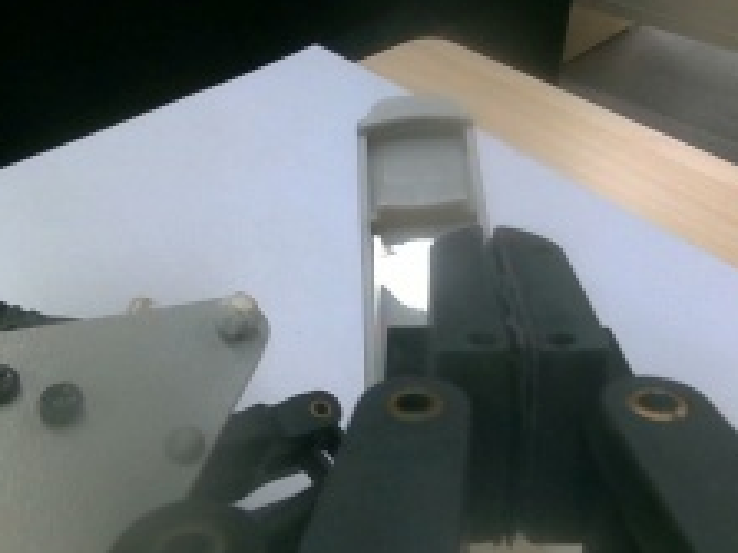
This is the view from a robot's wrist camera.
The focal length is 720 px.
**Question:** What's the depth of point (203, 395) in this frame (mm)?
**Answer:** That's 87 mm.

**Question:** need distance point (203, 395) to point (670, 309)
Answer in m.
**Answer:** Straight line: 0.241 m.

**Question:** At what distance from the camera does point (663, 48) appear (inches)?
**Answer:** I'd say 76.7 in.

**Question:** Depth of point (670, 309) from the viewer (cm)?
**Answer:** It's about 28.2 cm away.

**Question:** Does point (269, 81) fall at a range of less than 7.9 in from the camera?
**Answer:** no

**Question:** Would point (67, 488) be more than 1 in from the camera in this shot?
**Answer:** yes

